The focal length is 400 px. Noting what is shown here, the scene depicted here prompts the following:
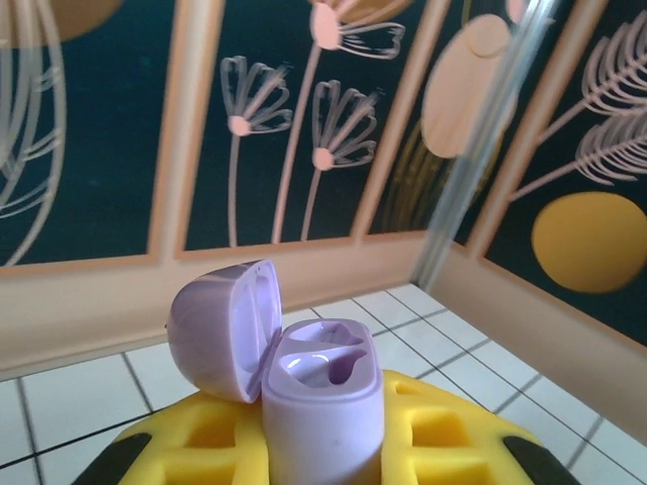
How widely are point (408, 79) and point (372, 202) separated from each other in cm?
20.8

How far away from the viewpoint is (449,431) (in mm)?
70

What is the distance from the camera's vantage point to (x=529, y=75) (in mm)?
742

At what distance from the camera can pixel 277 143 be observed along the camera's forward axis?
51.9 cm

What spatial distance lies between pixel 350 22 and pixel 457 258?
21.77 inches

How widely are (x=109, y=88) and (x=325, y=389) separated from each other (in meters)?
0.402

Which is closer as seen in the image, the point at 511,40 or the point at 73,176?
the point at 73,176

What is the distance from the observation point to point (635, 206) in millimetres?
642

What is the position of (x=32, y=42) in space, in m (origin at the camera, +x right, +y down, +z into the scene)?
(-0.234, -0.164, 0.321)

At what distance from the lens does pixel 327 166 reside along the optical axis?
0.594 meters

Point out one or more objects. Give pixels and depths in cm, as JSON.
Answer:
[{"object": "open purple case", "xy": [321, 399], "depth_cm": 5.8}]

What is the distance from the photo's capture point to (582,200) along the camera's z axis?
69.6 cm

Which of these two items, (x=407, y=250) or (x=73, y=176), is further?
(x=407, y=250)

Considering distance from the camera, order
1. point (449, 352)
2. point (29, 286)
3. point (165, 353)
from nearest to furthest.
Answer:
1. point (29, 286)
2. point (165, 353)
3. point (449, 352)

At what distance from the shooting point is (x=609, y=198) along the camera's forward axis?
2.190 feet

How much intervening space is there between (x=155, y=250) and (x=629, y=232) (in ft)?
2.382

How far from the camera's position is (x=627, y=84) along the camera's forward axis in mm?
637

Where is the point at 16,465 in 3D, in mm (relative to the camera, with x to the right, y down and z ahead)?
(-256, 185, 334)
